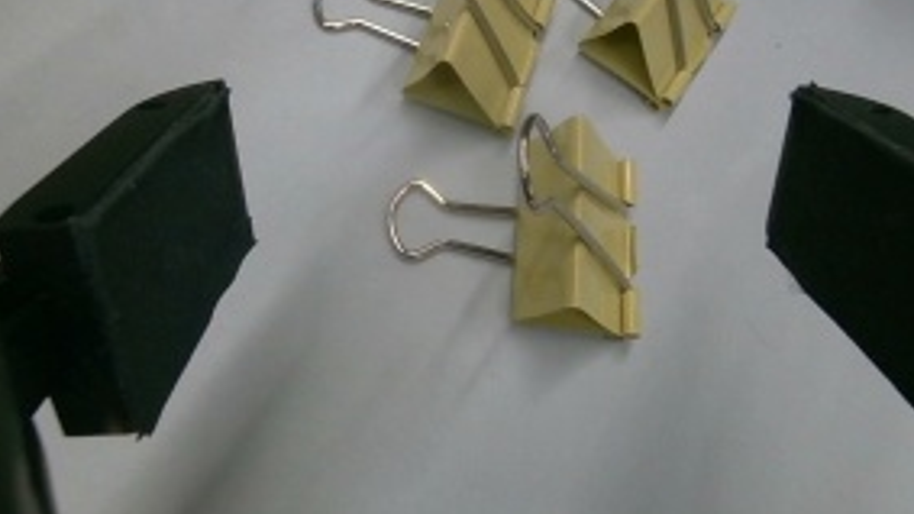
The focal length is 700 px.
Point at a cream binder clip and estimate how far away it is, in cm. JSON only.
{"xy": [576, 292], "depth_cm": 13.5}
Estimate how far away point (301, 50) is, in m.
0.163
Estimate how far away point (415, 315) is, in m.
0.144
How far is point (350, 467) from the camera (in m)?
0.130
